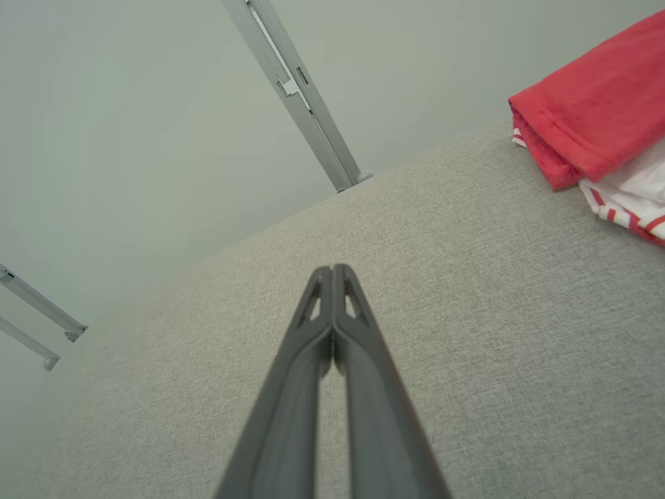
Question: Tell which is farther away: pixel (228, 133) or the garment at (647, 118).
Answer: Pixel (228, 133)

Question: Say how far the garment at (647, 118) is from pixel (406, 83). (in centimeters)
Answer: Approx. 55.3 cm

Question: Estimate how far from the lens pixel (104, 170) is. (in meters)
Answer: Approx. 0.792 m

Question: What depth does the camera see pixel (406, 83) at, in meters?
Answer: Approx. 0.688 m

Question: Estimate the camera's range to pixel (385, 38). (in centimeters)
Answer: Approx. 64.4 cm

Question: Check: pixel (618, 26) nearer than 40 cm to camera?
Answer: No

